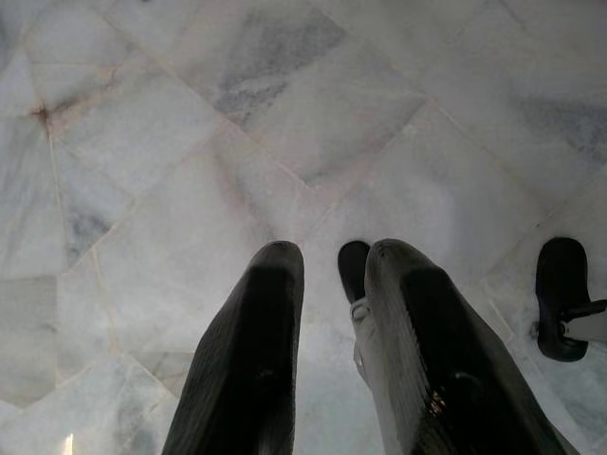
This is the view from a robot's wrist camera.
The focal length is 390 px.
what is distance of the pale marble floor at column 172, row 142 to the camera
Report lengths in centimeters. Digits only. 71.4
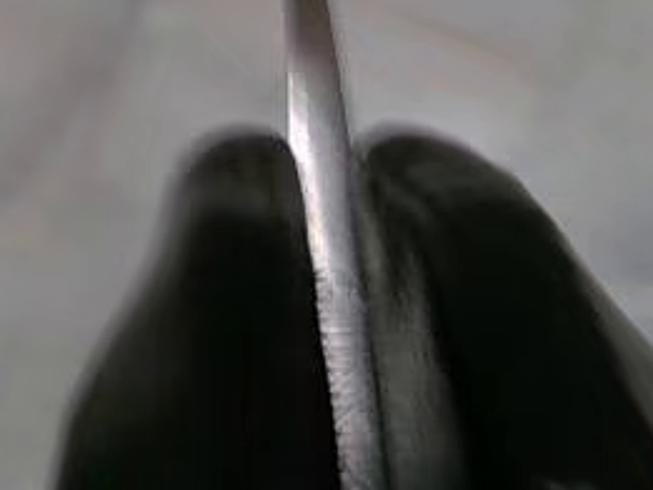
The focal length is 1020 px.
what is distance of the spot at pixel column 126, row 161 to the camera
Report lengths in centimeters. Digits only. 68.0
